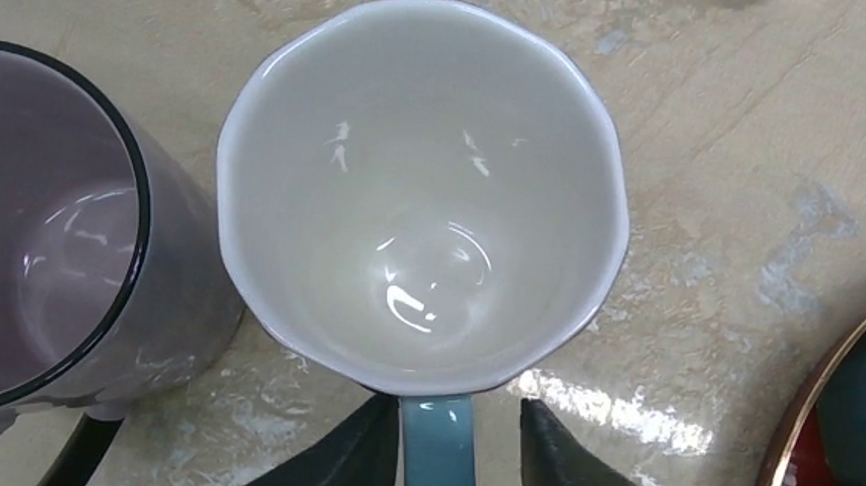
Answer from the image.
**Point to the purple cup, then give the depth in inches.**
[69, 236], 8.6 inches

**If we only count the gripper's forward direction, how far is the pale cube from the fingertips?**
I can't see the pale cube here.

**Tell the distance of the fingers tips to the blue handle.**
~1.1 inches

